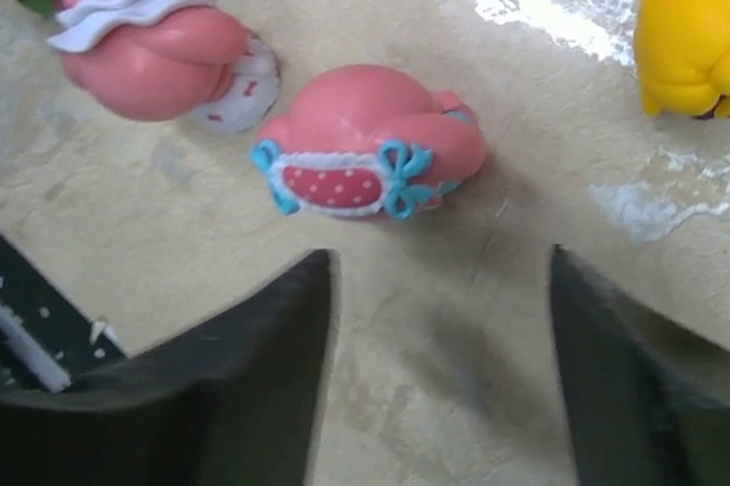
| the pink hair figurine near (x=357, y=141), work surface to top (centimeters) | 5.6 |
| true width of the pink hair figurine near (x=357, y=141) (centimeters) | 3.6 |
